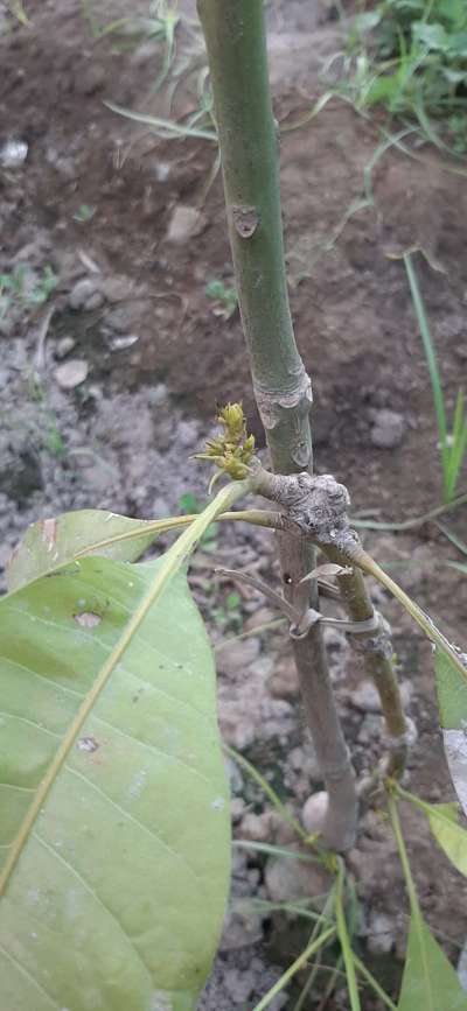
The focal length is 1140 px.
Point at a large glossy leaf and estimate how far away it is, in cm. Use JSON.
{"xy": [76, 542], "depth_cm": 33.3}
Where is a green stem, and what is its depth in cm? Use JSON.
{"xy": [403, 856], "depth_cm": 43.5}
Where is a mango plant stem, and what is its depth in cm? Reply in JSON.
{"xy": [376, 665], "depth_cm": 37.9}
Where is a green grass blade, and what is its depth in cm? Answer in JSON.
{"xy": [430, 363], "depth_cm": 57.9}
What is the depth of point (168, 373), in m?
0.694
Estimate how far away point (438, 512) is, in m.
0.608
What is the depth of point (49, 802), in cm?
27.7
